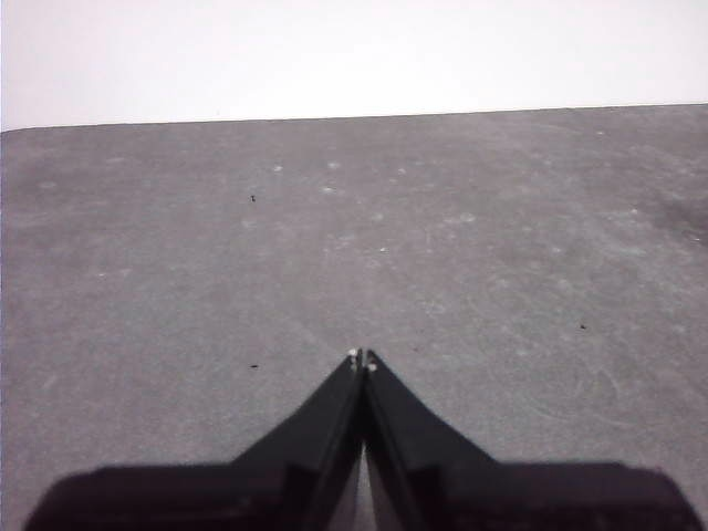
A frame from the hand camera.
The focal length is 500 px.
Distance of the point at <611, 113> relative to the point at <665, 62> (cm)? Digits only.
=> 12.4
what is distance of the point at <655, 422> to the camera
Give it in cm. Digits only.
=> 28.0
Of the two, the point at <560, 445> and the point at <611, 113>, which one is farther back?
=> point at <611, 113>
